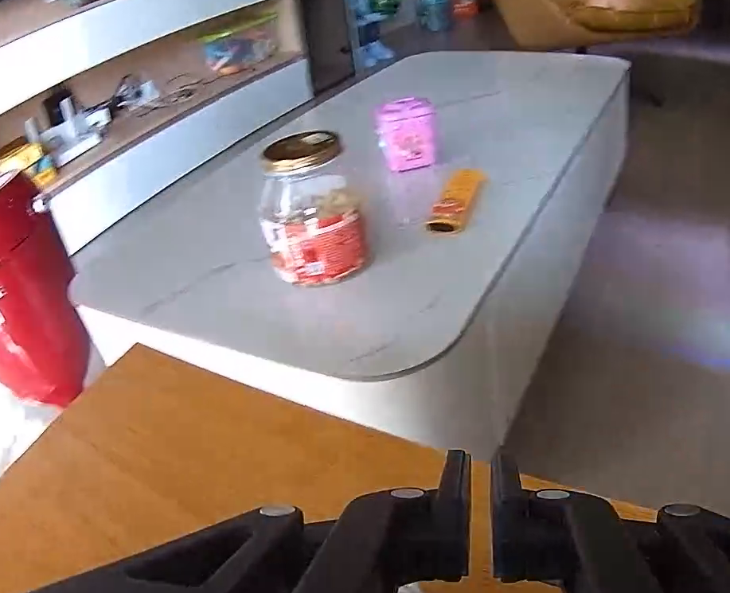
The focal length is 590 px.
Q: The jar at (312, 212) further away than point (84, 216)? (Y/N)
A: N
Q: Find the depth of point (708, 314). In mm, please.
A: 1071
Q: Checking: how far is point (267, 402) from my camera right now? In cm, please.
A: 33.9
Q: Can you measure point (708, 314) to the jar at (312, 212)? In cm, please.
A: 89.0
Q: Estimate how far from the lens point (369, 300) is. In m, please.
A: 0.606
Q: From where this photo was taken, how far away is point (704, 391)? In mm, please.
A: 919
